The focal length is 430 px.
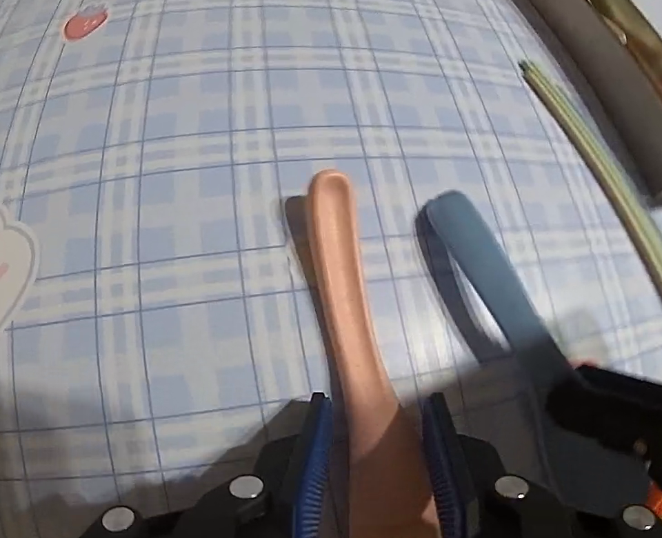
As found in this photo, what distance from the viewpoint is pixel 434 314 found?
14.5cm

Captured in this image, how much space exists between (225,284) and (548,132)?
6.87 inches

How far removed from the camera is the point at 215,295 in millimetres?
133

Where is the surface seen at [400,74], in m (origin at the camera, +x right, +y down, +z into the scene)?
(0.031, -0.092, 0.183)

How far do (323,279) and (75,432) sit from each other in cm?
9.5

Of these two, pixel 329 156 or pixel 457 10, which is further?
pixel 457 10

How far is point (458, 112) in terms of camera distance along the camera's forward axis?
18.2cm

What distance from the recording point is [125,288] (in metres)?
0.13

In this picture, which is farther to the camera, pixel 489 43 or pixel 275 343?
pixel 489 43

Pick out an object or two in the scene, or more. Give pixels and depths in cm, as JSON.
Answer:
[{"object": "pink spoon", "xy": [357, 359], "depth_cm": 12.8}]

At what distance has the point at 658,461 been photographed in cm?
8.5

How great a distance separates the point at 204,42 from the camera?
17.0cm

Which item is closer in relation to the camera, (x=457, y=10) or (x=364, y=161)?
(x=364, y=161)

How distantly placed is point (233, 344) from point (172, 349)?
0.064ft

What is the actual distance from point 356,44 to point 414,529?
0.662 feet

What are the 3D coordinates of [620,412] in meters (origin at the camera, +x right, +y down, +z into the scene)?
(0.091, 0.044, 0.106)

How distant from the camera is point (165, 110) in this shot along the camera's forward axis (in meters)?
0.15

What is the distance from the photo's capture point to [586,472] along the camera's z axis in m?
0.13
